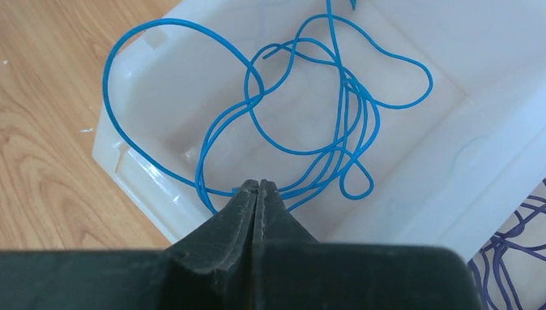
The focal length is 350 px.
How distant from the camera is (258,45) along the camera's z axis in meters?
0.179

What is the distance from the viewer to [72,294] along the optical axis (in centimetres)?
3.1

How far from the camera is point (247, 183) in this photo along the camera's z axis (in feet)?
0.449

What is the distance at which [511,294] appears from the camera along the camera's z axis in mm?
187

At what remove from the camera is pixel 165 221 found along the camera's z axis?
0.500 ft

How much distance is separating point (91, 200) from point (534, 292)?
0.246 meters

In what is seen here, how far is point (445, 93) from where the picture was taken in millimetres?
197

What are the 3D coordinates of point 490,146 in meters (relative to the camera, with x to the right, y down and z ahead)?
(0.075, -0.003, 0.120)

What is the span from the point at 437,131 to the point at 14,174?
23.7 centimetres

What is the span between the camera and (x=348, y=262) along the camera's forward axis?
33 mm

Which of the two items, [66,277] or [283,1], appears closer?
[66,277]

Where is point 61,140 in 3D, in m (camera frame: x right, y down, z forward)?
(-0.120, -0.008, 0.194)

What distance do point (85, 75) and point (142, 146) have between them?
8.3cm

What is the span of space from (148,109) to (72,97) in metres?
0.083

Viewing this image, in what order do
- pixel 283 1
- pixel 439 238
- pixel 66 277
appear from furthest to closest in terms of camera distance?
pixel 283 1 → pixel 439 238 → pixel 66 277

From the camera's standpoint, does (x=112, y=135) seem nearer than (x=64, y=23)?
Yes

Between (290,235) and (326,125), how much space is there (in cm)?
11.8

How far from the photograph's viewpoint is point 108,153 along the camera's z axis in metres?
0.150

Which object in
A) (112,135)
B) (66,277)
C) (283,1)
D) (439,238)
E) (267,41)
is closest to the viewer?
(66,277)

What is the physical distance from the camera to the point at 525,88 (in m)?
0.135

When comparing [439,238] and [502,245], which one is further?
[502,245]

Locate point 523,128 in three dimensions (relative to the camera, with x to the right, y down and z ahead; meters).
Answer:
(0.087, -0.009, 0.120)
